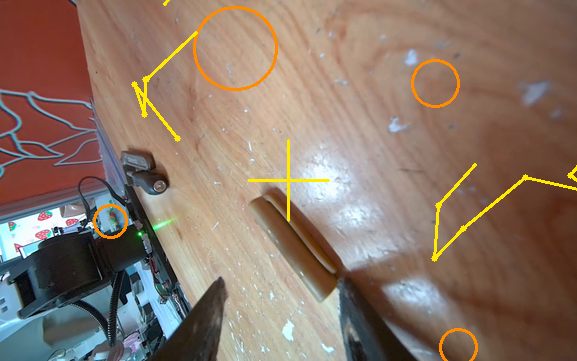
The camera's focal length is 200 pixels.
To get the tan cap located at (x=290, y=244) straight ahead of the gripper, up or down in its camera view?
up
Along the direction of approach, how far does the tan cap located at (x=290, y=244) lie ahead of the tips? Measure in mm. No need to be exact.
13 mm
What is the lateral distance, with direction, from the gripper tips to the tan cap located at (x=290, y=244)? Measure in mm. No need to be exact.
5 mm to the right
